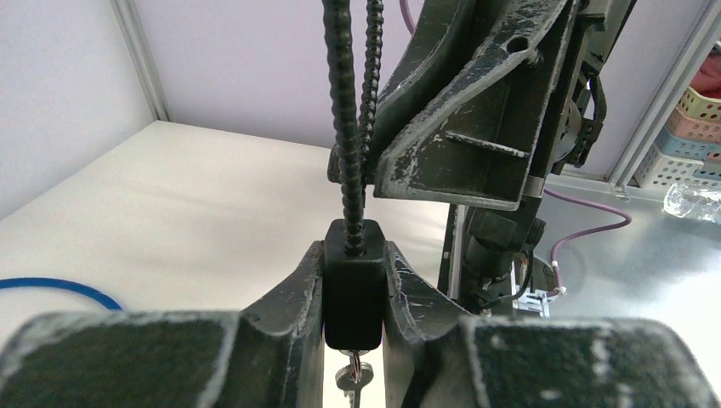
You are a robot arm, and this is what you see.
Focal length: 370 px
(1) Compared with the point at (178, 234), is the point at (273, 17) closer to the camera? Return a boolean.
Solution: false
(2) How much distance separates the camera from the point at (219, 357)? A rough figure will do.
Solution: 0.04 m
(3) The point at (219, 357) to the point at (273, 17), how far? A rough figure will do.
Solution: 0.78 m
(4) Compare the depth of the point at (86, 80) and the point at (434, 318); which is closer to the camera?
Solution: the point at (434, 318)
